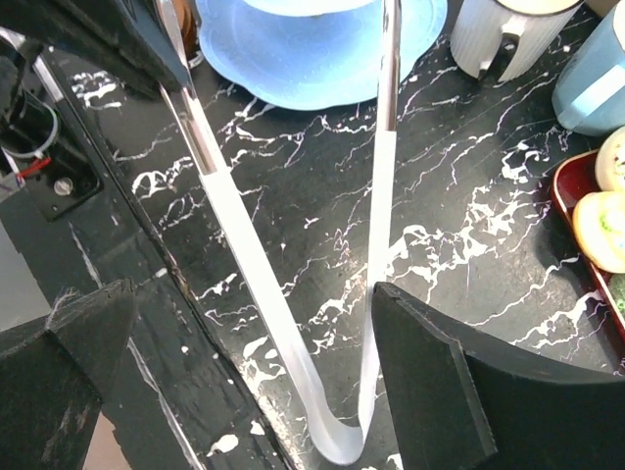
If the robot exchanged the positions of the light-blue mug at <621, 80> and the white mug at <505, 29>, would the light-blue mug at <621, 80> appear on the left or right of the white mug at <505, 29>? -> Left
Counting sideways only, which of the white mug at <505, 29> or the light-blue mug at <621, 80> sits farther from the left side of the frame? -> The light-blue mug
